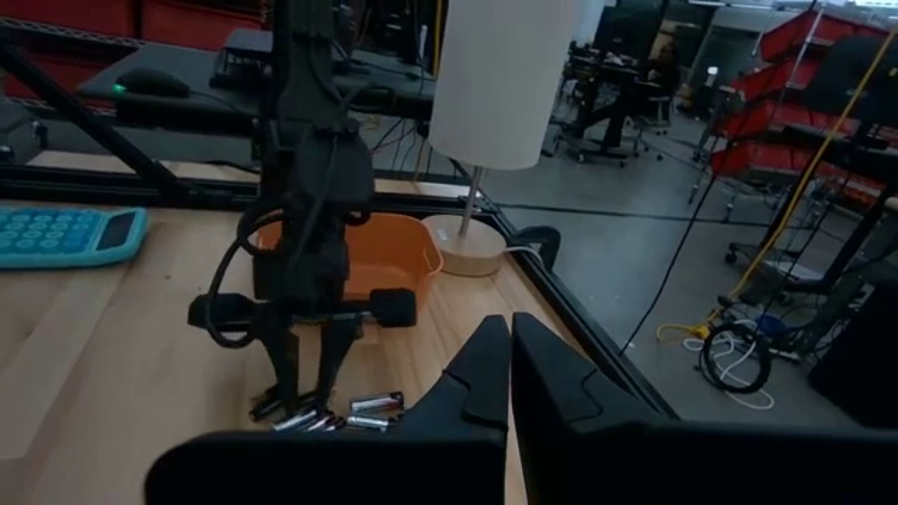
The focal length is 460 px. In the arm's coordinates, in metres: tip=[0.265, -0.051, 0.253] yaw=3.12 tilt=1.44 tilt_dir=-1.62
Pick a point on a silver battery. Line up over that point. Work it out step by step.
Silver battery: pixel (390, 400)
Spot straight below the gripper: below the picture
Offset right in the picture ≈ -0.020 m
Offset up in the picture ≈ 0.223 m
Picture right, in the arm's axes = (cos(yaw), sin(yaw)) = (cos(3.12), sin(3.12)) = (-1.000, 0.022)
Picture up, in the arm's axes = (-sin(yaw), cos(yaw)) = (-0.022, -1.000)
Move = offset right × picture right + offset up × picture up = -0.020 × (-1.000, 0.022) + 0.223 × (-0.022, -1.000) = (0.015, -0.223) m
New position = tip + move = (0.265, -0.051) + (0.015, -0.223) = (0.280, -0.274) m
Distance to move = √(0.015² + (-0.223)²) = 0.224 m
Already lined up (within 0.02 m)? 0.224 ≥ 0.02, so no
